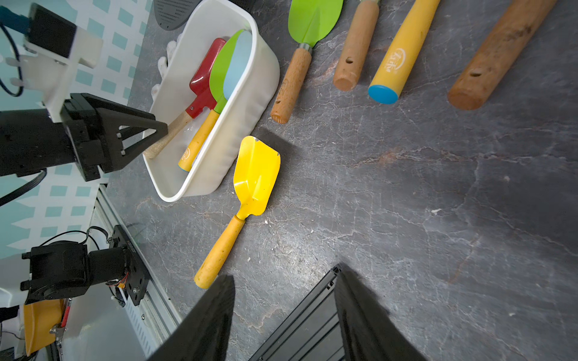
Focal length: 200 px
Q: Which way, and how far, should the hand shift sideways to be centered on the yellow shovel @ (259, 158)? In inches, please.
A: left 1.3
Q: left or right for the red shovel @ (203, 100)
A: left
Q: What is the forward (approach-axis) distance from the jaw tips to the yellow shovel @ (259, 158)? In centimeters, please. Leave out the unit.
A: 17.3
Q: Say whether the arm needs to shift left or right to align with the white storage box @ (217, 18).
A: left
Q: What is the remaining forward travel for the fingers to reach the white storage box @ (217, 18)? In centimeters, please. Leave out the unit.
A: 27.8
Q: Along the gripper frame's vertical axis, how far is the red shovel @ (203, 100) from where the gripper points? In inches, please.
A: up 1.6
